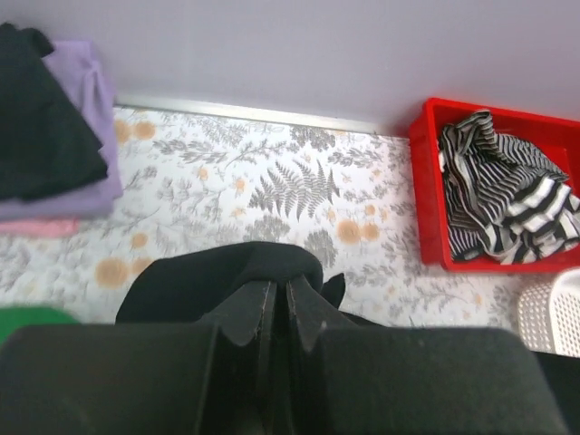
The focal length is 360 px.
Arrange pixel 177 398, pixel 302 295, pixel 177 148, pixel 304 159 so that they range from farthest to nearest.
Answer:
pixel 304 159 > pixel 177 148 > pixel 302 295 > pixel 177 398

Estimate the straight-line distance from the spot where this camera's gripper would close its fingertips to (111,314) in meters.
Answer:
0.393

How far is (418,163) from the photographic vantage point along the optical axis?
2.027 feet

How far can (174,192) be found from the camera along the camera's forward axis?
514 millimetres

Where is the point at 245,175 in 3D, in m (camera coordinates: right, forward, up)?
(-0.058, 0.551, 0.070)

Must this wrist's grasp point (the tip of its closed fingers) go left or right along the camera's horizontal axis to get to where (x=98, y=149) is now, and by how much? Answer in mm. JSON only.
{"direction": "left", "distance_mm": 219}

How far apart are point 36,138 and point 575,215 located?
91.2 cm

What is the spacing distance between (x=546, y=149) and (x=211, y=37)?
2.373ft

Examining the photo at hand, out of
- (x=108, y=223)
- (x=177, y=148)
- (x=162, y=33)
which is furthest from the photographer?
(x=177, y=148)

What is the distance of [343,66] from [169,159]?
287 millimetres

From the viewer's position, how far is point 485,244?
63.2 centimetres

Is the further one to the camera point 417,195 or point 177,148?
point 417,195

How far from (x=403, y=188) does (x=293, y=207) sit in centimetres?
21.2

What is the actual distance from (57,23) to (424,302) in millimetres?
646

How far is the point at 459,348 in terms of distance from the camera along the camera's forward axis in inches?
1.27

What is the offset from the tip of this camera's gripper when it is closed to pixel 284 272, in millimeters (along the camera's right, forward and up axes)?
(2, -28, 0)

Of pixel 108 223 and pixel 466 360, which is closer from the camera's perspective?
pixel 466 360

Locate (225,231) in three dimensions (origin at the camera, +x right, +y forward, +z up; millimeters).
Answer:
(-85, 524, -16)

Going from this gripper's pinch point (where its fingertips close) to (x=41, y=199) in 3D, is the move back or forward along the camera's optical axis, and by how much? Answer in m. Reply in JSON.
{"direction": "forward", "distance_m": 0.256}

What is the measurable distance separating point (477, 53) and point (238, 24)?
1.088ft

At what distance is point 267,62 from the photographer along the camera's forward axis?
491mm

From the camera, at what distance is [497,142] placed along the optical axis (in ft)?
2.017

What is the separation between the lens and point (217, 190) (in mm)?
533

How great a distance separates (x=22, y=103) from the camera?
15.36 inches

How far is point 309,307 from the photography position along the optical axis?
0.090 m

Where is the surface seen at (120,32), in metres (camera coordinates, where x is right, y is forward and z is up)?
(-0.196, 0.425, 0.228)

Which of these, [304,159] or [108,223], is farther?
[304,159]
